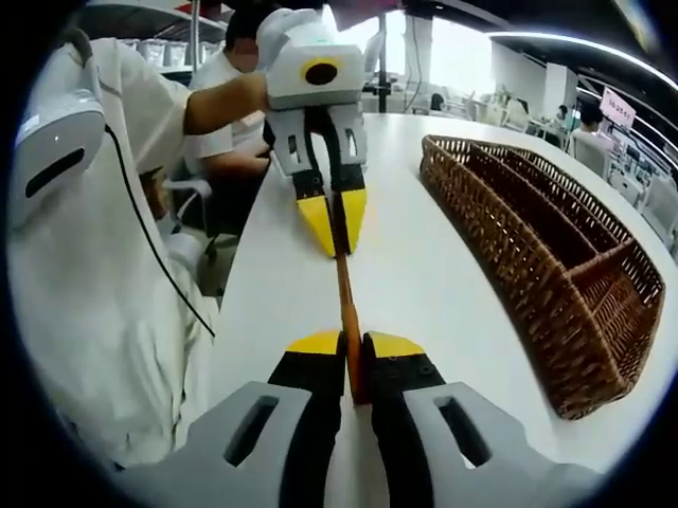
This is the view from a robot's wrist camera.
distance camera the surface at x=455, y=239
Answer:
about 18.4 cm
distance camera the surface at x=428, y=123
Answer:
about 61.3 cm
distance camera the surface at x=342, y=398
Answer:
about 9.4 cm
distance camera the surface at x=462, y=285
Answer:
about 14.6 cm
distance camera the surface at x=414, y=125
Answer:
about 56.2 cm
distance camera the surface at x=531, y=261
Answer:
about 11.1 cm
